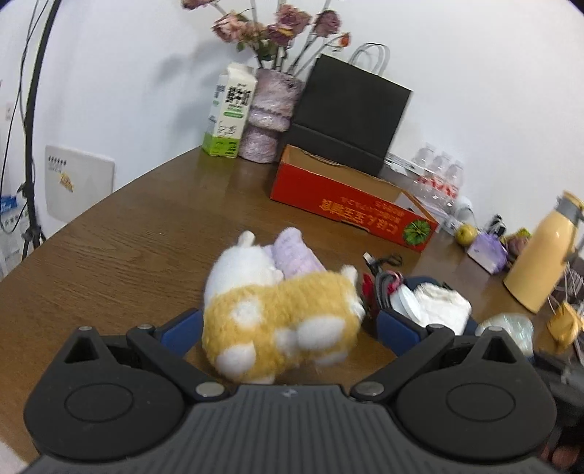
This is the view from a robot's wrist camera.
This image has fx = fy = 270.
The point at 439,350 is at a depth of 75 mm.
Checking the point at 312,182 against the point at 142,249, the farther from the camera turns out to be the point at 312,182.
The picture puts the point at 137,140 at a depth of 747 mm.
As the crow flies, the point at 137,140 to the point at 83,81 is 359 mm.
The estimated distance from the point at 439,350 to the point at 312,182 is 400 mm.
Seen from the camera, the point at 202,104 lies at a depth of 698 mm.
From the look of it, the point at 457,51 is 563 mm from the camera.
